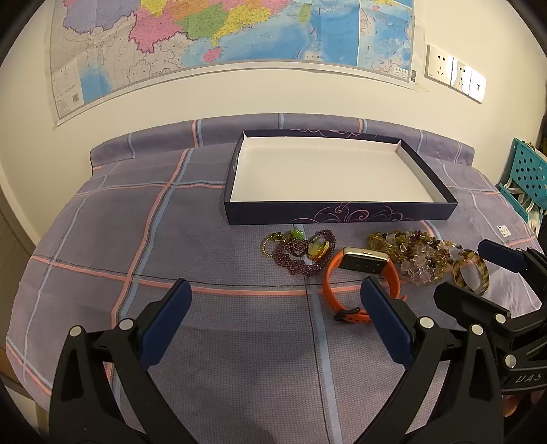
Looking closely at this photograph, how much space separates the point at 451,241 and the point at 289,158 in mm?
261

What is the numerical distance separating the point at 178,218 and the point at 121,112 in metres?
0.357

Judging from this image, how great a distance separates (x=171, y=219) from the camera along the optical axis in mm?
222

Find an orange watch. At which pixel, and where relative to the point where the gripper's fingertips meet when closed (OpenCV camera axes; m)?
[359, 273], offset (0.076, 0.013, 0.044)

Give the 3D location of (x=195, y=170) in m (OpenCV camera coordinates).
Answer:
(-0.121, -0.075, 0.297)

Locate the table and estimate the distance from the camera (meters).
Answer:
[103, 222], 0.215 meters

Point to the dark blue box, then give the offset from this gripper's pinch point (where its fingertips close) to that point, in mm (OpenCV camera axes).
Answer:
(338, 213), offset (65, -42, 79)

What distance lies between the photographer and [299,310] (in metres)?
0.152

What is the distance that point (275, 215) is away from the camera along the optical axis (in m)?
0.210

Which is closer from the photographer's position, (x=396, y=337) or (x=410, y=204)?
(x=396, y=337)

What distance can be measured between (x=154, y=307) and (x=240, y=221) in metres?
0.147

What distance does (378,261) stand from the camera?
0.161 m

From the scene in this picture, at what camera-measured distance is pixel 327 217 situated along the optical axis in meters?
0.214

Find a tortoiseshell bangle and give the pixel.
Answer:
(471,276)

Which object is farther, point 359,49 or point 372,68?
point 372,68

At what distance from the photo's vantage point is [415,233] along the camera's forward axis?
19.3 cm

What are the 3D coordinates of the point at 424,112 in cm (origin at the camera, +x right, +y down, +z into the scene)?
(35.9, -25.9, 36.2)

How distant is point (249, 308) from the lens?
0.503 ft

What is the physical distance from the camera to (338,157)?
31.9 cm

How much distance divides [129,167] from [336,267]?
382 mm

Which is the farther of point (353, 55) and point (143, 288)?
point (353, 55)
